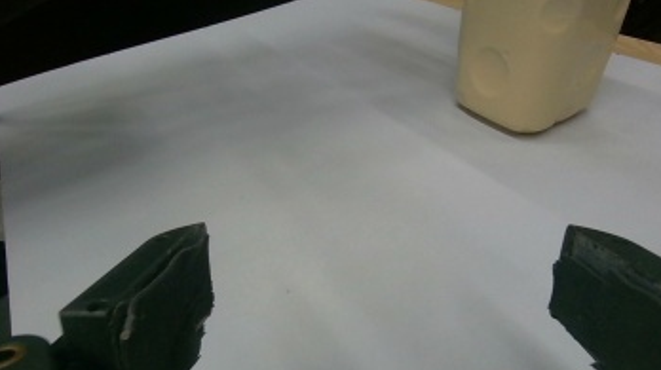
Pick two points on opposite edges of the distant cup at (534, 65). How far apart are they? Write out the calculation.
Actual size ~ 9.5 cm
Edge pixels: (458, 65), (604, 65)
Apparent size = 604 - 458 = 146 px
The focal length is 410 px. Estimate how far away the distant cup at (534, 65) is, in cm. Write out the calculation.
Depth = focal length * actual size / apparent size = 410 * 9.5 / 146 = 26.7 cm
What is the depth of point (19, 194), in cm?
30.4
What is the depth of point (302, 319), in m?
0.201
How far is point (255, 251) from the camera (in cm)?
23.7
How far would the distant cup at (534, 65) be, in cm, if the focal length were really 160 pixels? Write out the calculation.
Depth = focal length * actual size / apparent size = 160 * 9.5 / 146 = 10.4 cm
